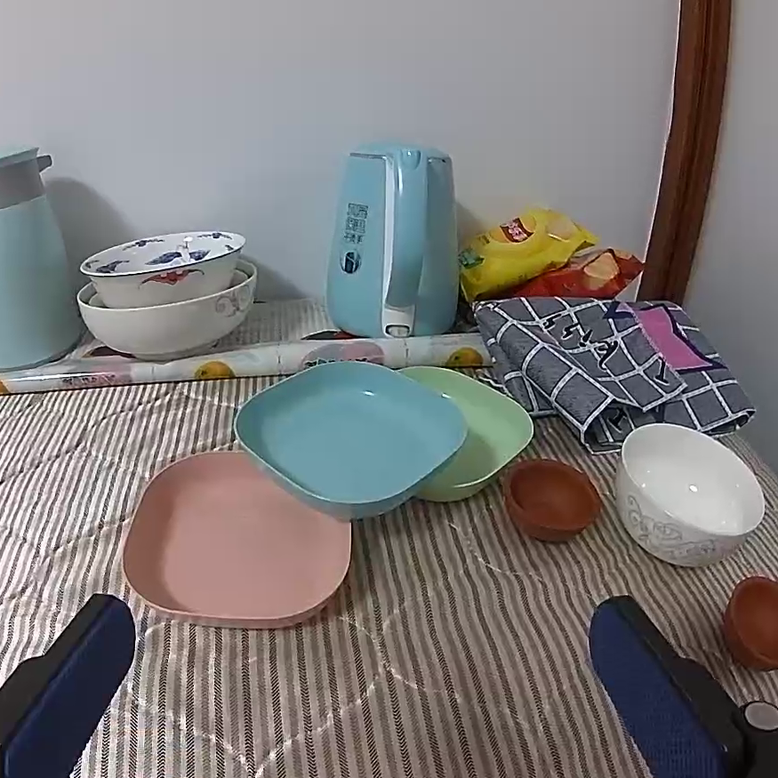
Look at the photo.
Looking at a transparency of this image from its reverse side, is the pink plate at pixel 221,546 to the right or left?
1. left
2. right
2. right
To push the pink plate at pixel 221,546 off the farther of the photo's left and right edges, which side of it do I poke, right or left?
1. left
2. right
1. left
